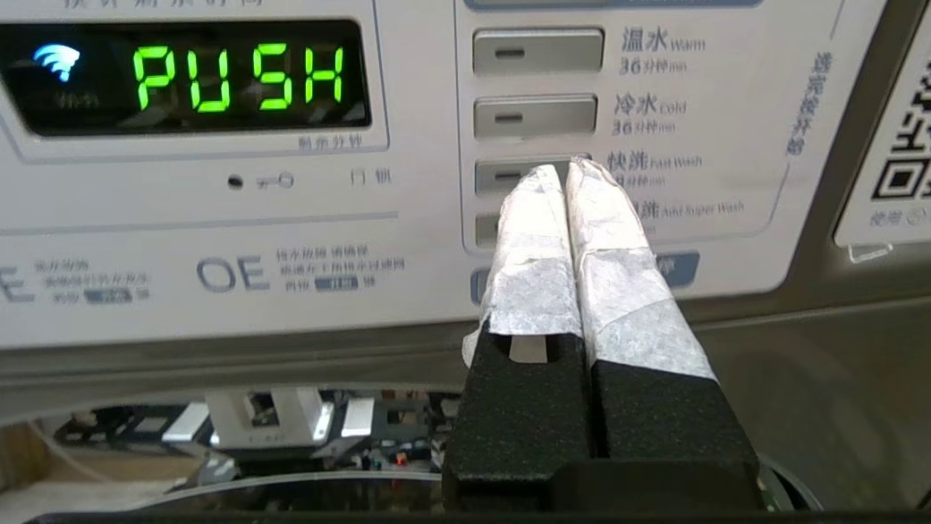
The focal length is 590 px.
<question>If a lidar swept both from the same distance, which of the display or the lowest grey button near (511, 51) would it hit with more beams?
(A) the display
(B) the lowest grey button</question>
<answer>A</answer>
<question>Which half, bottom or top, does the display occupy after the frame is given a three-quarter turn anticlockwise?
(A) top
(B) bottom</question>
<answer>A</answer>
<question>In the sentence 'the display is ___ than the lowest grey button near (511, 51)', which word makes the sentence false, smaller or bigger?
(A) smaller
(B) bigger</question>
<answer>A</answer>
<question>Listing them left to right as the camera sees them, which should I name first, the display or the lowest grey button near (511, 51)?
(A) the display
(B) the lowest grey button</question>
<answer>A</answer>
